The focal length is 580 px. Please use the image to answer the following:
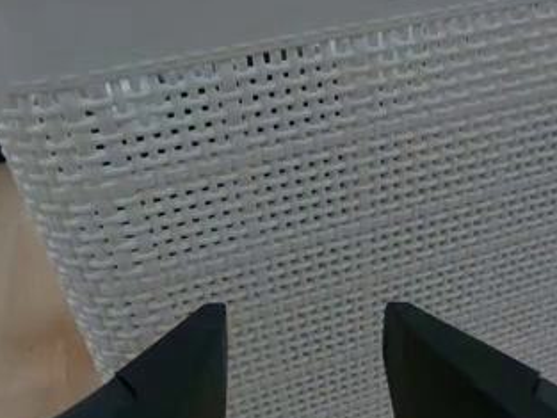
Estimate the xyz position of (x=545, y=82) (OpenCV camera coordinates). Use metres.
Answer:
(0.073, -0.035, 0.163)

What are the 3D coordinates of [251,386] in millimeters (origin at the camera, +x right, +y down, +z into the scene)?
(-8, 55, 176)

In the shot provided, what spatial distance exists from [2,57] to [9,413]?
9.58 inches

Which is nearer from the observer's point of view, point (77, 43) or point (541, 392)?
point (541, 392)

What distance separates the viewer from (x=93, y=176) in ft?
0.447

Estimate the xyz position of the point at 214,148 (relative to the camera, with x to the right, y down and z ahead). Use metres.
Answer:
(-0.016, -0.015, 0.142)

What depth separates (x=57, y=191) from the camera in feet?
0.444

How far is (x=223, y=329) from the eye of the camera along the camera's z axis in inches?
3.69

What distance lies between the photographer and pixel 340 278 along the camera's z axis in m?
0.170

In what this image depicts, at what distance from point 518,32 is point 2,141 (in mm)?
131

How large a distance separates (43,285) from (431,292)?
31.7cm

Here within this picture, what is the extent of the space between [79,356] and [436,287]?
9.34 inches

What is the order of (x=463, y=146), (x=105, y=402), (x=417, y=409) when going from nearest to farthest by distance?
(x=105, y=402) → (x=417, y=409) → (x=463, y=146)

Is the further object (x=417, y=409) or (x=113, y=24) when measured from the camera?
(x=113, y=24)

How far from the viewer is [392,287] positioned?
17.7 cm

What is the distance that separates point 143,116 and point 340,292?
0.256 feet

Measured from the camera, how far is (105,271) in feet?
0.485

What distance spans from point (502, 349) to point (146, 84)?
15.0 cm

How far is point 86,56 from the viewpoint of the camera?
0.125m

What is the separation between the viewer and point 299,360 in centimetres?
17.8

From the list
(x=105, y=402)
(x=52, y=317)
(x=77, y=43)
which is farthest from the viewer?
(x=52, y=317)

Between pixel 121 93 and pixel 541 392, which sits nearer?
pixel 541 392

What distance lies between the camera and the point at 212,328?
9.2 cm
